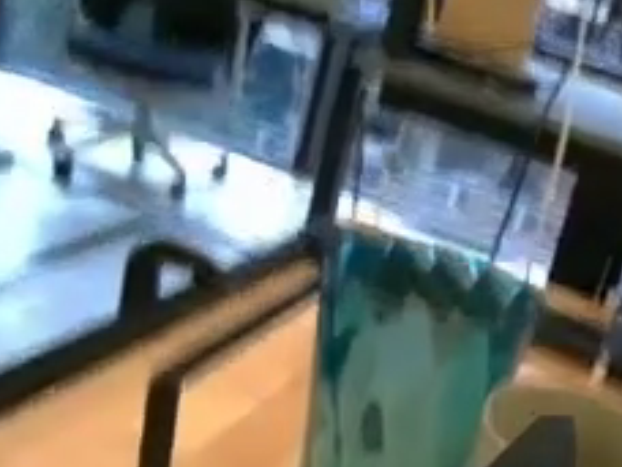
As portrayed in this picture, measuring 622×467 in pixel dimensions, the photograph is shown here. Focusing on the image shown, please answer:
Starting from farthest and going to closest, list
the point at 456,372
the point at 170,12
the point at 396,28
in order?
the point at 170,12 → the point at 396,28 → the point at 456,372

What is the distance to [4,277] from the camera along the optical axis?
8.349 ft

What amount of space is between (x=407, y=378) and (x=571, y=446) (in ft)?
0.766

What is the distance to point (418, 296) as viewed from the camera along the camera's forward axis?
13.89 inches

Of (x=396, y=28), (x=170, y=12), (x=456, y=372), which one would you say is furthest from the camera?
(x=170, y=12)

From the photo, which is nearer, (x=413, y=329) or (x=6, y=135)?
(x=413, y=329)

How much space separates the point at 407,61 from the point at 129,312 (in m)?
0.735

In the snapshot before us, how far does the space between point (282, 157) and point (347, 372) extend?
3.358 meters

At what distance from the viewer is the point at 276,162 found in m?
3.688

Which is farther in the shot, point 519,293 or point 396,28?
point 396,28

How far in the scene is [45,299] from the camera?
2488 mm

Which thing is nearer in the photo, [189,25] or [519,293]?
[519,293]

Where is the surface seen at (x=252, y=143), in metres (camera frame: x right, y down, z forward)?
(-0.207, -0.351, 3.709)

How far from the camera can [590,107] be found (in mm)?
1242

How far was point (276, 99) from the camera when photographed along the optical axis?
362.7cm

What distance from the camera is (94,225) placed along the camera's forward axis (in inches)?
117.36

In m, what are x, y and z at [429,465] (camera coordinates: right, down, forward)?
(0.046, 0.090, 0.340)

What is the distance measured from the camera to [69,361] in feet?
1.989

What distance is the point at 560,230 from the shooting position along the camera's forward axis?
47.43 inches

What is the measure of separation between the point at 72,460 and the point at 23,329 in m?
1.885

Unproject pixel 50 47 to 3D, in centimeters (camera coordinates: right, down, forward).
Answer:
(-91.3, -67.2, 364.9)

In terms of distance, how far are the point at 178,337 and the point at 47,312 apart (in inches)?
72.03

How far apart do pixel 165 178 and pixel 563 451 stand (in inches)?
135.57
